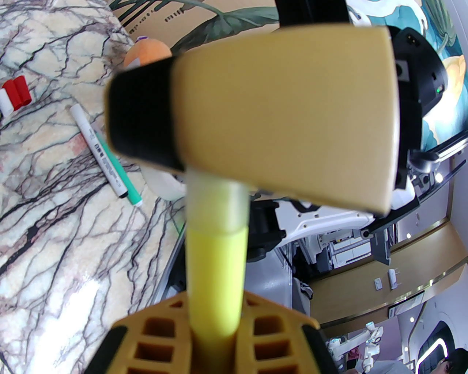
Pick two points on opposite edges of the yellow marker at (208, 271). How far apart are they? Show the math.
Physical size ≈ 1.4 cm
Edge pixels: (186, 271), (245, 271)
Size in pixels = 245 - 186 = 59 px
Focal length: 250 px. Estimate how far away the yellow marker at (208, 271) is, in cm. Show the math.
Distance = focal length · physical size / size in pixels = 250 · 1.4 / 59 = 5.9 cm
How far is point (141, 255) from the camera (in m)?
0.305
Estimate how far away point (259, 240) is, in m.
0.326
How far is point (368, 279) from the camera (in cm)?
245.9
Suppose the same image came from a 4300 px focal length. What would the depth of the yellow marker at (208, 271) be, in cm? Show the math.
Distance = focal length · physical size / size in pixels = 4300 · 1.4 / 59 = 102.0 cm
